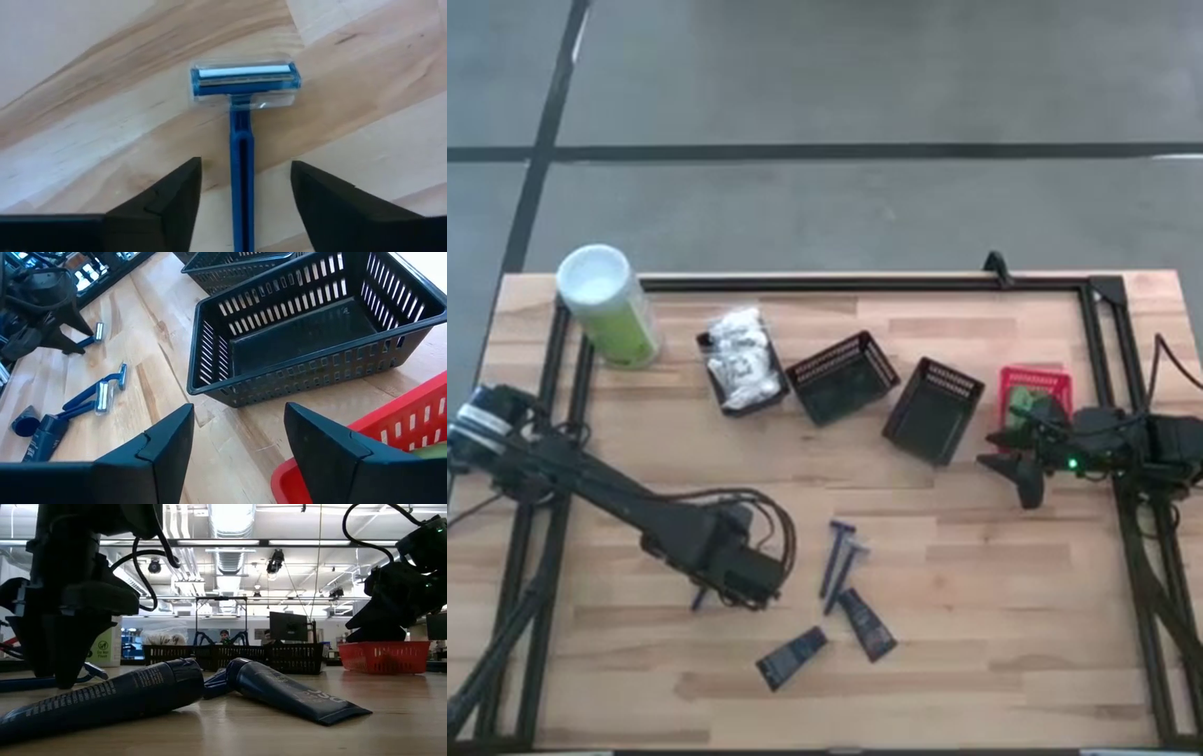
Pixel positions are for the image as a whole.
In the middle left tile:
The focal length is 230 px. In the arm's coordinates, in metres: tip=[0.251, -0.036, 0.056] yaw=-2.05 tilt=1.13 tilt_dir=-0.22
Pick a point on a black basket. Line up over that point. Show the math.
Black basket: at (306, 335)
Spot straight below the gripper: (286, 462)
Gap right in the picture ≈ 0.040 m
Gap up in the picture ≈ 0.109 m
Picture right, in the arm's axes = (cos(yaw), sin(yaw)) = (cos(-2.05), sin(-2.05)) = (-0.461, -0.887)
Picture up, in the arm's axes = (-sin(yaw), cos(yaw)) = (0.887, -0.461)
Move = gap right * picture right + gap up * picture up = 0.040 * (-0.461, -0.887) + 0.109 * (0.887, -0.461) = (0.078, -0.086) m
New position = tip + move = (0.251, -0.036) + (0.078, -0.086) = (0.329, -0.122) m
Distance to move = sqrt(0.078^2 + (-0.086)^2) = 0.116 m
Lined up to begin with (within 0.02 m)? 0.116 >= 0.02, so no
